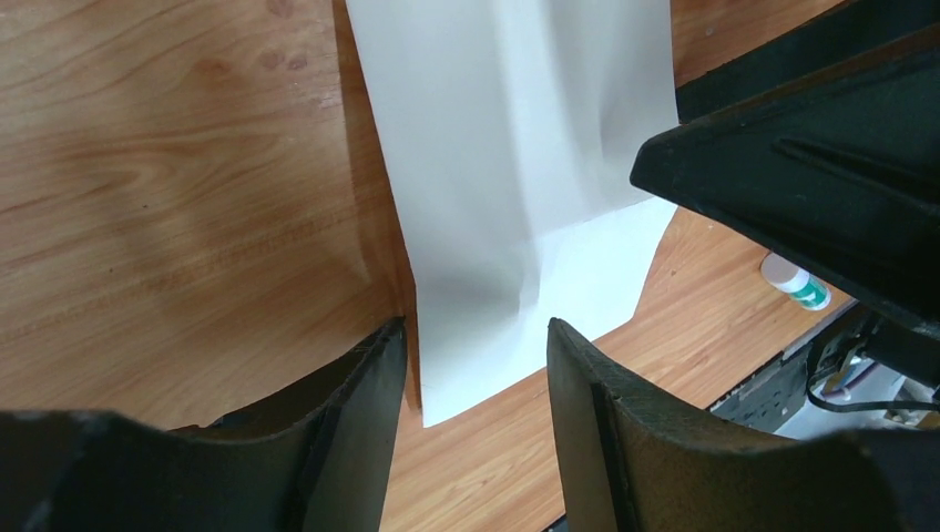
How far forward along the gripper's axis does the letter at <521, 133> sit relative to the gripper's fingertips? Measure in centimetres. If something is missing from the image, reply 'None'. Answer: About 4.1 cm.
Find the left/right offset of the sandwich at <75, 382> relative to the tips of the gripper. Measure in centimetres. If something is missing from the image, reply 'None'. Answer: None
